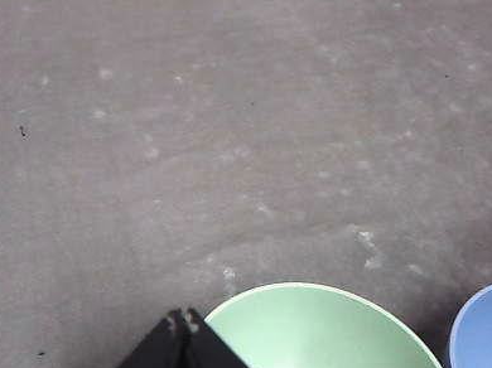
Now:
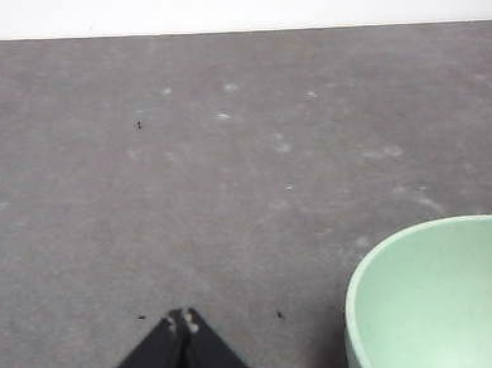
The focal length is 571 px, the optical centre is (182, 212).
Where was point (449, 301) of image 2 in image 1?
[254, 339]
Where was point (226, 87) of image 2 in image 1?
[101, 73]
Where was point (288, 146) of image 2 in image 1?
[156, 151]
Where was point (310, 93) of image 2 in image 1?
[178, 78]
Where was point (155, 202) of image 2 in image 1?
[44, 229]
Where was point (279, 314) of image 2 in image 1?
hidden
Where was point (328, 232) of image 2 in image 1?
[185, 249]
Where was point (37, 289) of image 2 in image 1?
out of view
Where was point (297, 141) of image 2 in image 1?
[164, 144]
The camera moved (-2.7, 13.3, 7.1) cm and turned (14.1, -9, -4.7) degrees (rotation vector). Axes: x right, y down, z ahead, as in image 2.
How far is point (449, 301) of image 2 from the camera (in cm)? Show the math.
In image 1: (254, 339)
Lens distortion: small
With the camera's turn undone = (254, 339) rotated by (-14.1, 9, 4.7) degrees = (341, 516)
Parallax in y = 516 − 301 = 215 px
Pixels from centre = 516 − 212 = 304 px
Depth = (focal length × move down − pixels from centre × move ahead) ÷ parallax = (571 × 13.3 − 304 × 7.1) ÷ 215 = (7594.3 − 2158.4) ÷ 215 = 5435.9 ÷ 215 = 25.3 cm
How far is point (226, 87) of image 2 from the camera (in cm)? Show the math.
In image 1: (101, 73)
Lens distortion: small
With the camera's turn undone = (101, 73) rotated by (-14.1, 9, 4.7) degrees = (198, 215)
Parallax in y = 215 − 87 = 128 px
Pixels from centre = 215 − 212 = 3 px
Depth = (focal length × move down − pixels from centre × move ahead) ÷ parallax = (571 × 13.3 − 3 × 7.1) ÷ 128 = (7594.3 − 21.3) ÷ 128 = 7573 ÷ 128 = 59.2 cm
